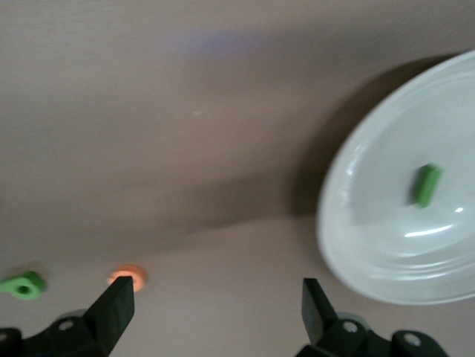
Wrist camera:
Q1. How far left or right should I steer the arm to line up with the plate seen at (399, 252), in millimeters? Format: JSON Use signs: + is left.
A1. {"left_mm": -144}

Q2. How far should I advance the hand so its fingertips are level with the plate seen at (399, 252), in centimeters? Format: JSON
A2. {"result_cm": 7.0}

